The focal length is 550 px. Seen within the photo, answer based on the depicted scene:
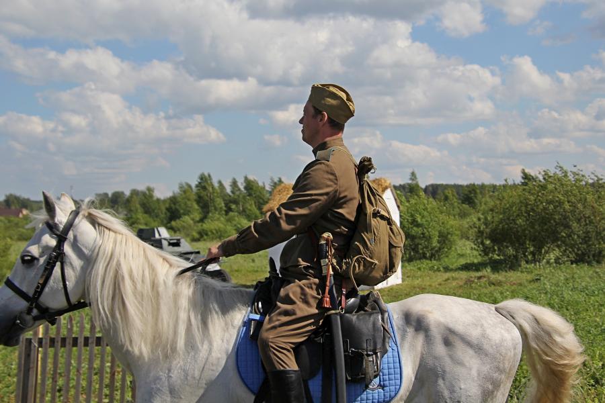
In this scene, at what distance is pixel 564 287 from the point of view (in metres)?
13.3

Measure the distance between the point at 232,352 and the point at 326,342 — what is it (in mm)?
547

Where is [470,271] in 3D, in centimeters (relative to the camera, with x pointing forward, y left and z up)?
(2273, -695, -290)

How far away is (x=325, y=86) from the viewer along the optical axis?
11.2ft

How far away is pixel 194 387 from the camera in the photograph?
10.4ft

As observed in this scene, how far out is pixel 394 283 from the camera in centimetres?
2019

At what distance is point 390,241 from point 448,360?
0.77 metres

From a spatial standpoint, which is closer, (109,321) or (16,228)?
(109,321)

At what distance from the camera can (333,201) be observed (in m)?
3.16

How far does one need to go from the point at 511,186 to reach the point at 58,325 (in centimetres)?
2438

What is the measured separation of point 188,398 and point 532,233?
23.2m

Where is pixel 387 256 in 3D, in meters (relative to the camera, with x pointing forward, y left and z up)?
(3.24, -0.50, -0.33)

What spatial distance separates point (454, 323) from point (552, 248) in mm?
22772

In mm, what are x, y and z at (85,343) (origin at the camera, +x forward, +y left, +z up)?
(6668, 2623, -1720)

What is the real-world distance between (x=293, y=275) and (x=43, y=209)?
1638mm

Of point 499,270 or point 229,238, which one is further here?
point 499,270

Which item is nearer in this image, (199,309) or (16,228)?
(199,309)

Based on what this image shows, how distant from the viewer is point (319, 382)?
3156mm

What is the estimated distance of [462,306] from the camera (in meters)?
3.46

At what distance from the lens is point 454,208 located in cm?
5769

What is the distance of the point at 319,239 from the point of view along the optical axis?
320 cm

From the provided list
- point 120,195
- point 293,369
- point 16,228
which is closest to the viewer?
point 293,369

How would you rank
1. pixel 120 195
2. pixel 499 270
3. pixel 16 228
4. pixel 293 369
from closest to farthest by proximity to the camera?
1. pixel 293 369
2. pixel 499 270
3. pixel 16 228
4. pixel 120 195
